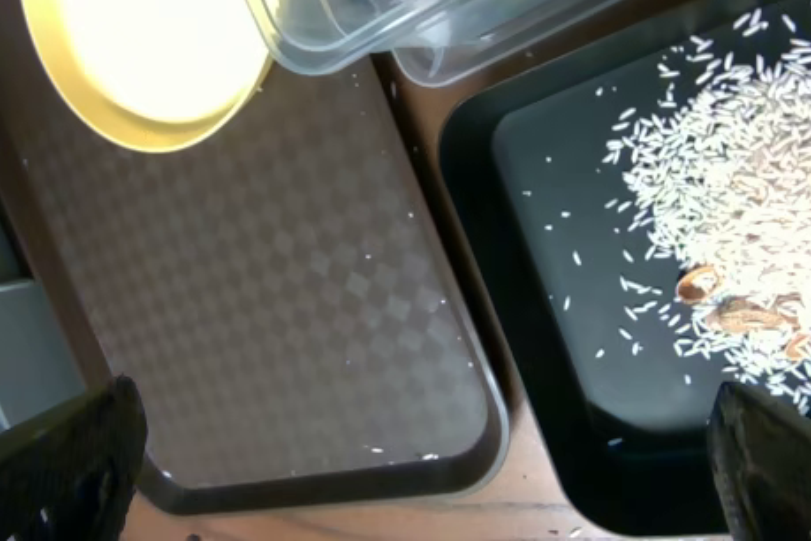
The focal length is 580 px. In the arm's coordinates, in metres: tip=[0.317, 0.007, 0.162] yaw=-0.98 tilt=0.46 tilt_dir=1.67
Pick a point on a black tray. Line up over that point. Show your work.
Black tray: at (527, 128)
Going straight down, the gripper lands at: (576, 227)
Error right in the picture ≈ -0.023 m
Error up in the picture ≈ 0.041 m
Picture right, in the arm's axes = (cos(yaw), sin(yaw)) = (cos(-0.98), sin(-0.98)) = (0.557, -0.830)
Picture up, in the arm's axes = (-sin(yaw), cos(yaw)) = (0.830, 0.557)
Move = error right * picture right + error up * picture up = -0.023 * (0.557, -0.830) + 0.041 * (0.830, 0.557) = (0.021, 0.042) m
Target = tip + move = (0.317, 0.007) + (0.021, 0.042) = (0.338, 0.049) m
Length of the move = sqrt(0.021^2 + 0.042^2) = 0.047 m
Lined up to begin with (within 0.02 m)? 0.047 >= 0.02, so no
